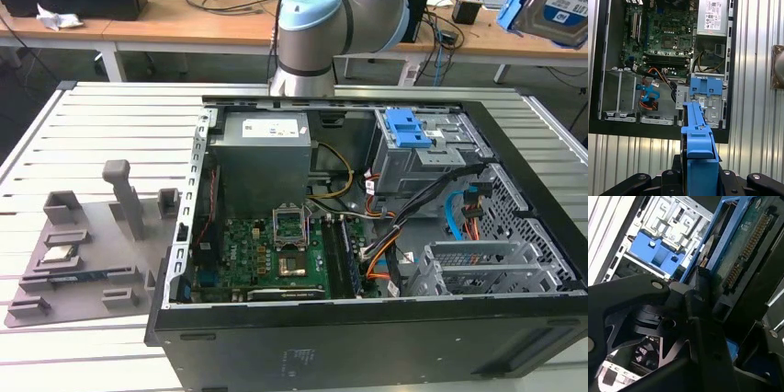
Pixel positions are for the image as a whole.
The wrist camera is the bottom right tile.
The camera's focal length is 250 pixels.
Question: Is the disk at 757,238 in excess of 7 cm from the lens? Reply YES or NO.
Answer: YES.

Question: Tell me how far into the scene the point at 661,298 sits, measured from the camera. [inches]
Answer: Approx. 4.3 in.

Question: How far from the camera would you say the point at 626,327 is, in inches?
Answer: Approx. 4.2 in.

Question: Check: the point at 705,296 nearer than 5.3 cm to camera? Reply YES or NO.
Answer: NO.

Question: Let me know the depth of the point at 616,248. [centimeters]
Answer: Approx. 41.9 cm.

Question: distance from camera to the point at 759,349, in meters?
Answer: Approx. 0.112 m.

